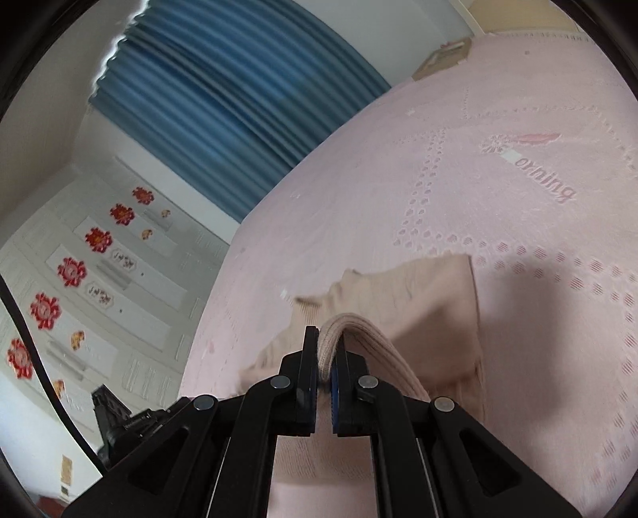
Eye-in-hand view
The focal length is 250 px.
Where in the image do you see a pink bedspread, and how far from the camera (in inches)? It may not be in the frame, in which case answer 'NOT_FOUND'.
(499,191), 11.1in
